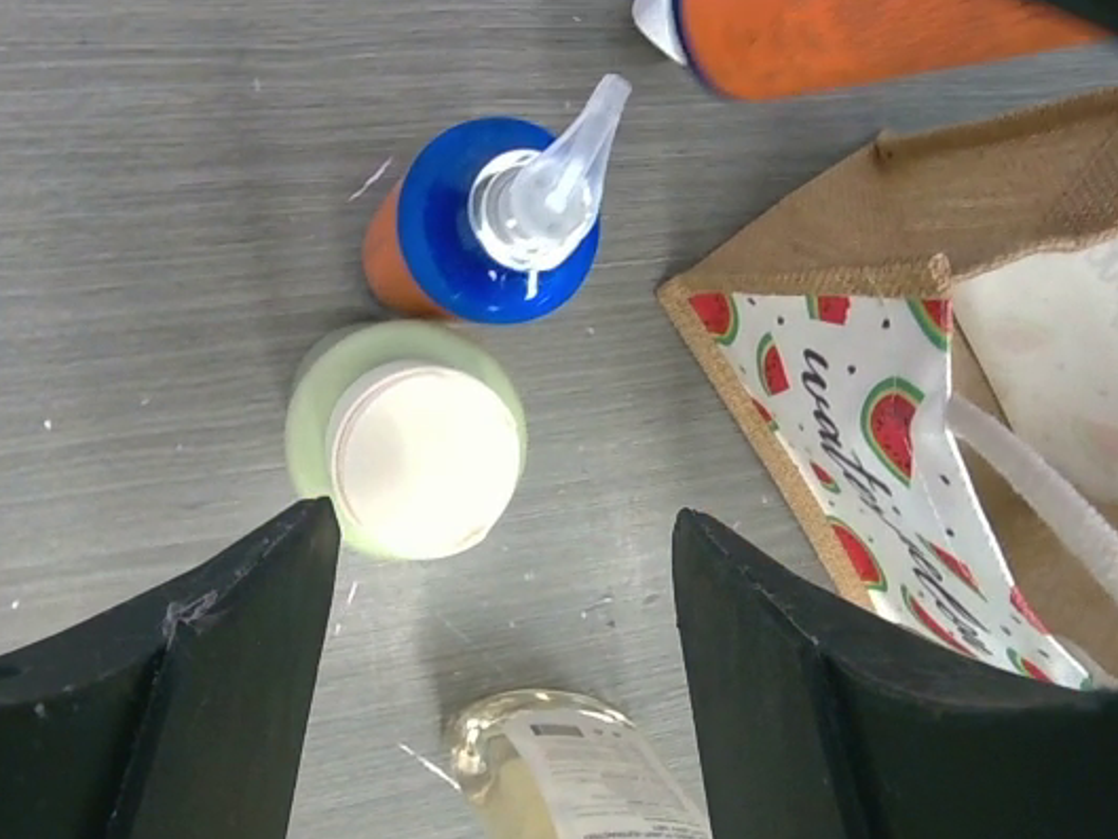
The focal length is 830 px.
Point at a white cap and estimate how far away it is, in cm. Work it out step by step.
Position in the image: (425, 446)
Edge pixels: (424, 364), (424, 558)
Span in pixels = 558 - 364 = 194 px
True span ~ 4.7 cm
Distance from the camera = focal length * true span / span in pixels = 830 * 4.7 / 194 = 20.1 cm
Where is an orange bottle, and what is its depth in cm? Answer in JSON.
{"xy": [778, 7], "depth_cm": 21.4}
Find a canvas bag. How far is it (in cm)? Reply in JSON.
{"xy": [1036, 212], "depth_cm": 28.0}
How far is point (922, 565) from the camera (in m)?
0.328
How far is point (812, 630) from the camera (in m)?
0.089
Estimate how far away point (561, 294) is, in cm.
22.7
